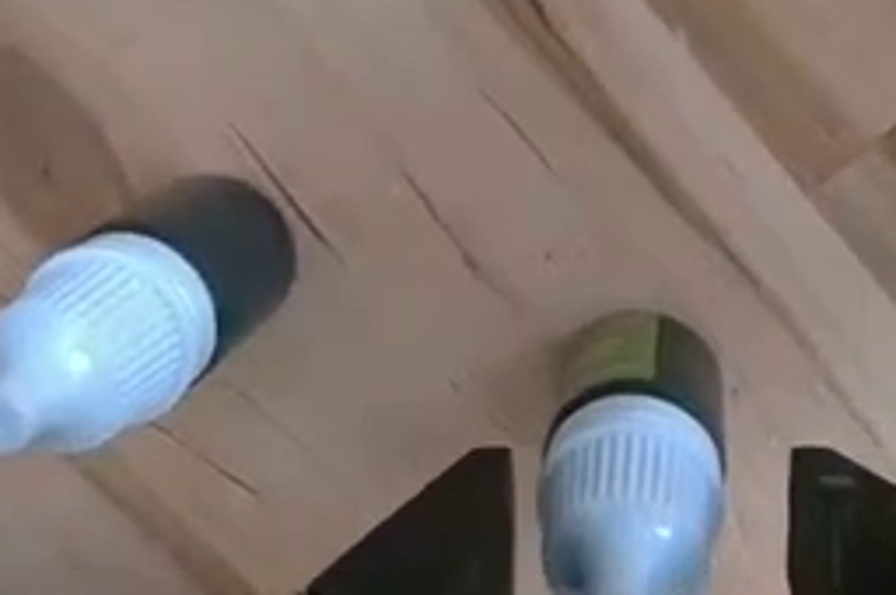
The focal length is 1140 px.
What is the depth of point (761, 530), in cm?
14.1
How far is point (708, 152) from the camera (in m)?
0.126
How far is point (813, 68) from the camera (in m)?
0.123
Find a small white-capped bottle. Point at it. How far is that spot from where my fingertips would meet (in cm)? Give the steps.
Where the fingertips would meet: at (664, 488), depth ≈ 10.9 cm
Small white-capped bottle: at (141, 306), depth ≈ 10.3 cm
Forward = object depth - fingertip depth = 10.3 - 10.9 = -0.6 cm
Right of the fingertips ≈ -4.8 cm
Down from the fingertips ≈ -1.7 cm
Total distance = √(forward² + right² + down²) = √((-0.6)² + (-4.8)² + (-1.7)²) = 5.1 cm
